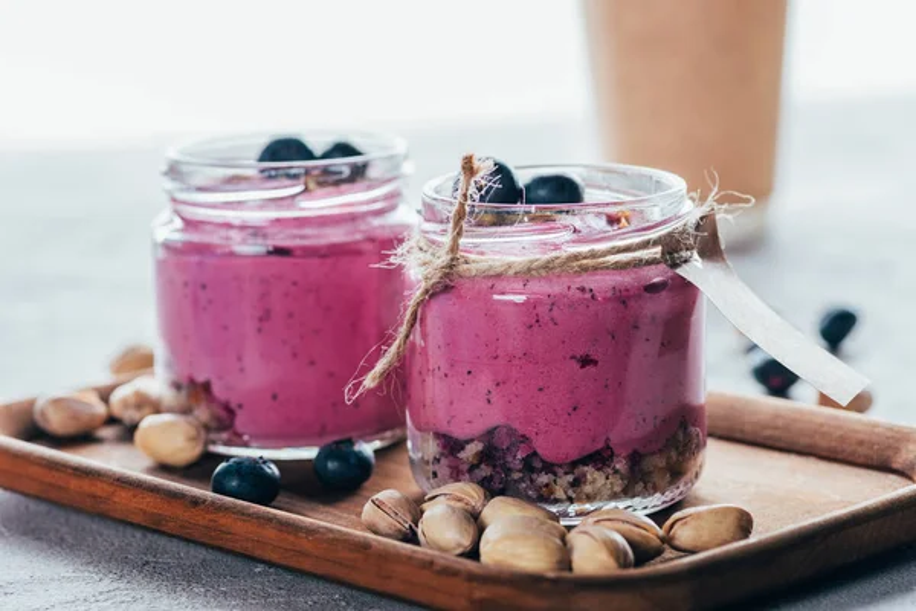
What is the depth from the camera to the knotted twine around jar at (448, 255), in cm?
49.0
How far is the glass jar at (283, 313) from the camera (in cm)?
54.9
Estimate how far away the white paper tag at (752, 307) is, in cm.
49.8
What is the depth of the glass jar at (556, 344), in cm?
48.9
